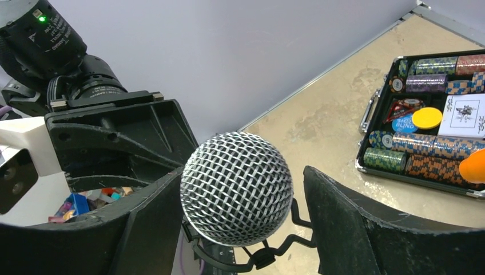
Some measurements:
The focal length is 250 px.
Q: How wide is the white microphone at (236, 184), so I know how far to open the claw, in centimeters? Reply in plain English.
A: The estimated width of the white microphone at (236, 184) is 4.9 centimetres.
